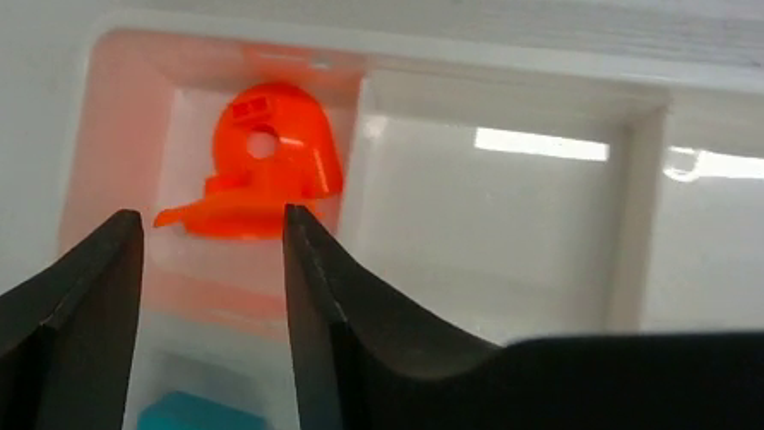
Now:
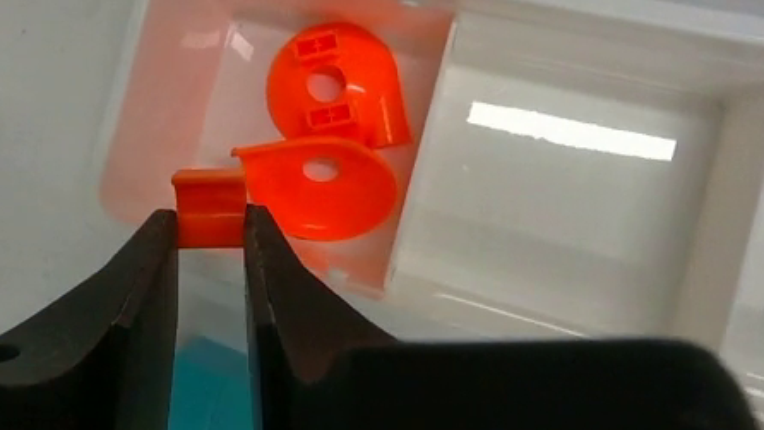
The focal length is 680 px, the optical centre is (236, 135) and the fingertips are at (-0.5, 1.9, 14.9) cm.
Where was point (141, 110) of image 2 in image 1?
[88, 182]
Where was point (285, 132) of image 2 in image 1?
[228, 188]
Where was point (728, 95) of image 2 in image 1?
[632, 120]
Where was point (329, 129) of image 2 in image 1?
[266, 183]
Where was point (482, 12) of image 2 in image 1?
[393, 69]
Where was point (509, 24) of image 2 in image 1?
[416, 77]
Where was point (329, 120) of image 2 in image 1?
[265, 175]
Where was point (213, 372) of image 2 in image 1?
[182, 424]
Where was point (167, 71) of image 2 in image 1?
[113, 141]
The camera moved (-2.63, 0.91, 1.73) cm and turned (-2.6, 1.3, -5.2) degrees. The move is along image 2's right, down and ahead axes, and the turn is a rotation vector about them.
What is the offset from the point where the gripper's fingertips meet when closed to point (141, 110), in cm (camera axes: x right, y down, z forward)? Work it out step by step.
Same point in image 1: (88, 182)
Lens distortion: small
Corrected for the turn = (88, 182) rotated by (2.6, -1.3, 5.2) degrees = (70, 137)
Parallax in x = 70 − 141 = -71 px
Pixels from centre = 70 − 236 = -166 px
Depth = (focal length × move right − pixels from centre × move ahead) / parallax = (680 × (-2.63) − (-166) × 1.73) / (-71) = (-1788.4 − (-287.18)) / (-71) = -1501.22 / (-71) = 21.1 cm
Right of the camera = (x − centre x) × depth / focal length = (141 − 236) × 21.1 / 680 = -2.9 cm
Down from the camera = (y − centre y) × depth / focal length = (110 − 135) × 21.1 / 680 = -0.8 cm
From the fingertips = (right, down, depth) − fingertips = (-2.9, -0.8, 21.1) − (-0.5, 1.9, 14.9) = (-2.4, -2.7, 6.2) cm
Between the fingers? no
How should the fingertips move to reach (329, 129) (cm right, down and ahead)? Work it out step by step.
Same point in image 1: (266, 183)
Lens distortion: small
Corrected for the turn = (266, 183) rotated by (2.6, -1.3, 5.2) degrees = (247, 154)
Parallax in x = 247 − 329 = -82 px
Pixels from centre = 247 − 236 = 11 px
Depth = (focal length × move right − pixels from centre × move ahead) / parallax = (680 × (-2.63) − 11 × 1.73) / (-82) = (-1788.4 − 19.03) / (-82) = -1807.43 / (-82) = 22.0 cm
Right of the camera = (x − centre x) × depth / focal length = (329 − 236) × 22.0 / 680 = 3.0 cm
Down from the camera = (y − centre y) × depth / focal length = (129 − 135) × 22.0 / 680 = -0.2 cm
From the fingertips = (right, down, depth) − fingertips = (3.0, -0.2, 22.0) − (-0.5, 1.9, 14.9) = (3.5, -2.1, 7.1) cm
Between the fingers? no
